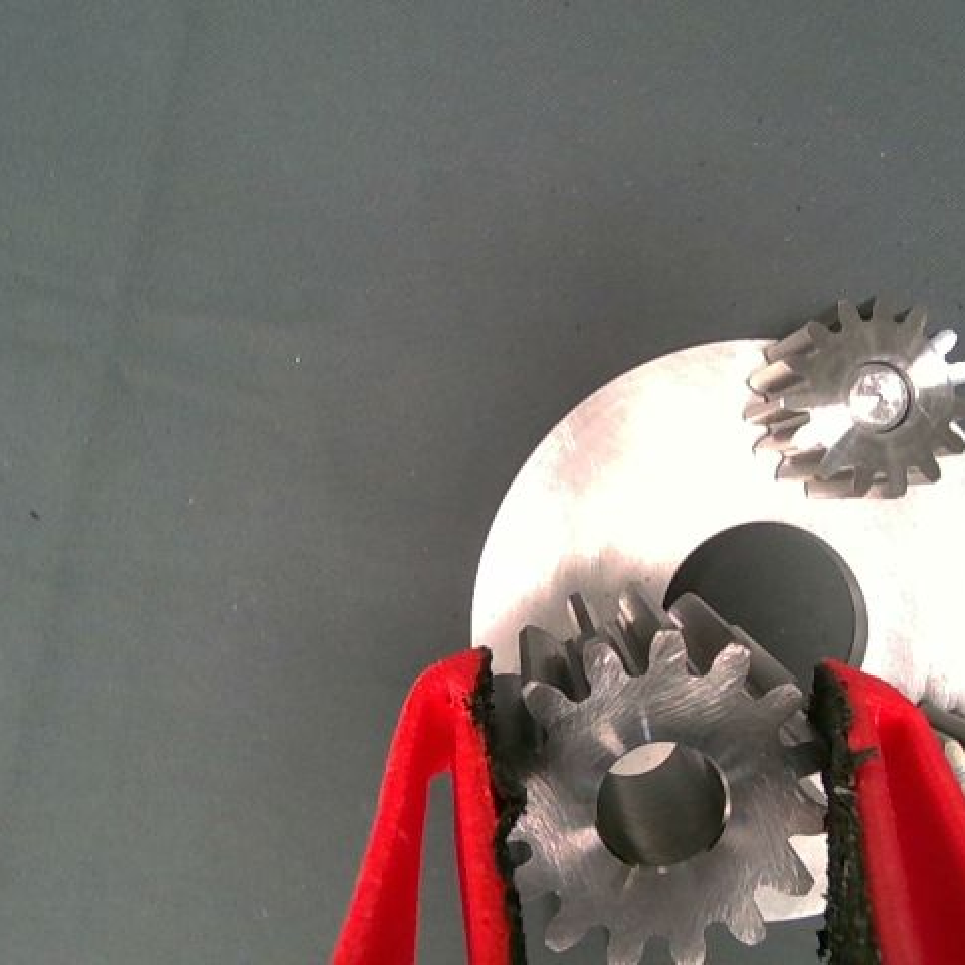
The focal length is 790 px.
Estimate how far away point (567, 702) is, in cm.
8.9
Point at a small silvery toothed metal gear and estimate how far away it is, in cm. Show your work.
Pixel: (861, 403)
Endpoints: (758, 397), (959, 397)
Span in the image = 959 - 758 = 201 px
True span ≈ 4.2 cm
Depth = focal length · true span / span in the image = 790 · 4.2 / 201 = 16.5 cm
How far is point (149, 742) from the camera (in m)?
0.17
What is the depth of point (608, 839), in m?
0.09
